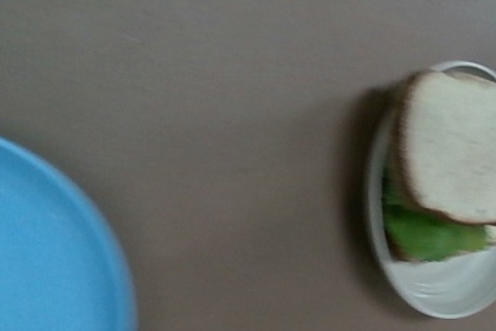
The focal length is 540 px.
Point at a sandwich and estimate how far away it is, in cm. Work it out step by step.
Pixel: (463, 168)
Edges: (458, 254), (468, 75)
Size in pixels = √((468 − 458)² + (254 − 75)²) = 179 px
Physical size ≈ 13.1 cm
Depth = focal length × physical size ÷ size in pixels = 540 × 13.1 ÷ 179 = 39.5 cm
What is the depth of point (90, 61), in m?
0.271
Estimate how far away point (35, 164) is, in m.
0.240
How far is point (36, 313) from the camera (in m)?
0.250
